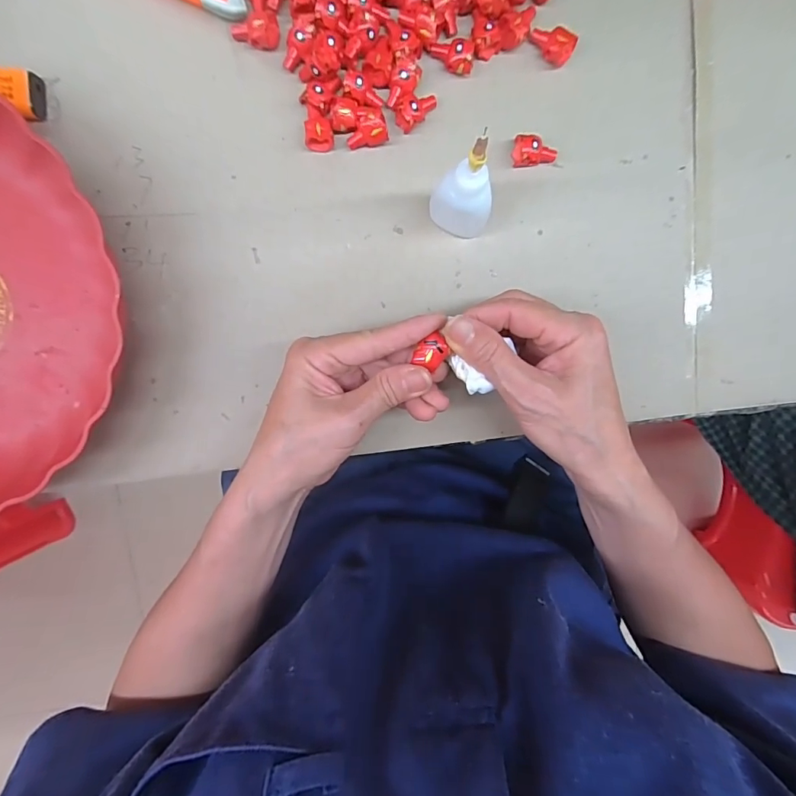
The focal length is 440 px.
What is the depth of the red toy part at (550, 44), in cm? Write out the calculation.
Edges: (528, 38), (578, 38)
True size ≈ 3.0 cm
Size in the image = 578 - 528 = 50 px
Distance from the camera = focal length * true size / size in the image = 440 * 3.0 / 50 = 26.4 cm
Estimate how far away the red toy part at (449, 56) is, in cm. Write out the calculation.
Edges: (427, 51), (474, 51)
True size ≈ 2.8 cm
Size in the image = 474 - 427 = 47 px
Distance from the camera = focal length * true size / size in the image = 440 * 2.8 / 47 = 26.2 cm
